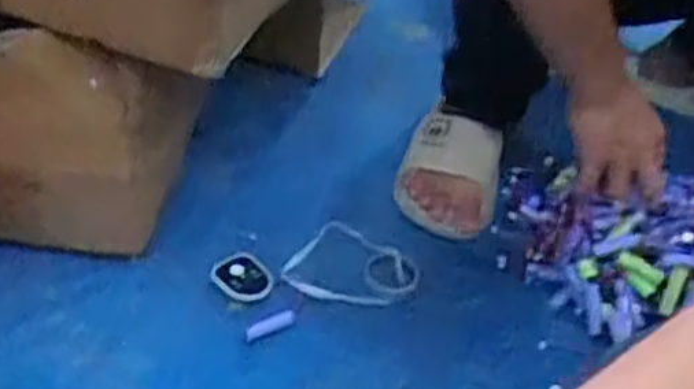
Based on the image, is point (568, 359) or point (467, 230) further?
point (467, 230)

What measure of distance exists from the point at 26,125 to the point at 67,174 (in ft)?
0.23

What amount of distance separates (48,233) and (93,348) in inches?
4.71

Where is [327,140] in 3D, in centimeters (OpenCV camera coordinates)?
(-2.3, -6.3, 111.8)

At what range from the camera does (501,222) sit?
3.360 ft

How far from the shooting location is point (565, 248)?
100.4 centimetres

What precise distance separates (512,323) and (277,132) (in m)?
0.36

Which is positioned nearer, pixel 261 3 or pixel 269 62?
pixel 261 3

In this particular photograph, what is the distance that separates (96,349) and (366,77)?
425 millimetres

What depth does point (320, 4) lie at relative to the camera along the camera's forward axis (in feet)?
3.32

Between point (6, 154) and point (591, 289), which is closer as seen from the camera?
point (6, 154)

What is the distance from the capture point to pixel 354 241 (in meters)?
0.99

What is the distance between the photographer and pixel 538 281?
3.260 ft

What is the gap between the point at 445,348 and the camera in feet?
3.04

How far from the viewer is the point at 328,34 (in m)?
1.08

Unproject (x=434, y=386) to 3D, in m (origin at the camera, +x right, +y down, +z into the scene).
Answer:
(0.082, 0.181, 0.904)

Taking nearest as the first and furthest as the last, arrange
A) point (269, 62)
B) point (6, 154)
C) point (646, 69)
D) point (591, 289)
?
point (6, 154)
point (591, 289)
point (269, 62)
point (646, 69)

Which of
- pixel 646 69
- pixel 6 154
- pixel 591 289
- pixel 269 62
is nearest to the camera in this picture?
pixel 6 154

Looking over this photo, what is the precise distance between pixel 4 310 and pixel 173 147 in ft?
0.73

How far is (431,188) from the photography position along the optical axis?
1.10m

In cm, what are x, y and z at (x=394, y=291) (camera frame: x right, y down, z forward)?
(4.8, 9.8, 96.7)

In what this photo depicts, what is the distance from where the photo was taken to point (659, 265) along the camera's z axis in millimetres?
969

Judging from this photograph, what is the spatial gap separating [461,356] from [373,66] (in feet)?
1.13
